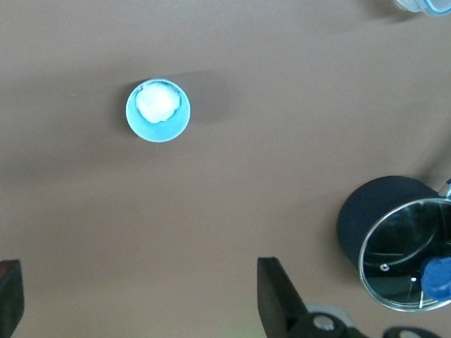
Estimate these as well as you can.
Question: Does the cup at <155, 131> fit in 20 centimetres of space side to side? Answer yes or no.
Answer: yes

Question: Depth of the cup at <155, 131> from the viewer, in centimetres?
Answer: Its depth is about 54.0 centimetres.

